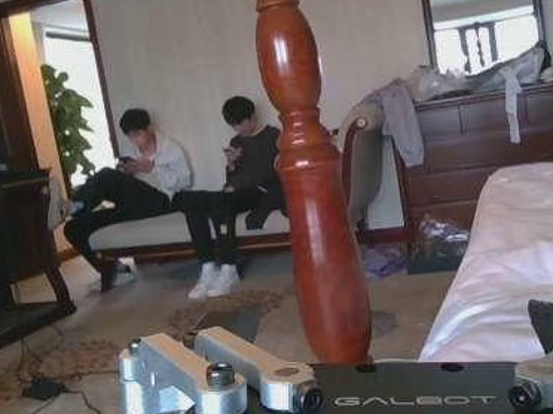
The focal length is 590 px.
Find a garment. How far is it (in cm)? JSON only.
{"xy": [136, 201], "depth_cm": 378.8}
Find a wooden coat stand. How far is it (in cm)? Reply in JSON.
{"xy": [327, 270], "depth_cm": 76.7}
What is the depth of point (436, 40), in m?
3.659
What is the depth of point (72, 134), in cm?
558.4
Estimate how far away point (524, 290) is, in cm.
75.9
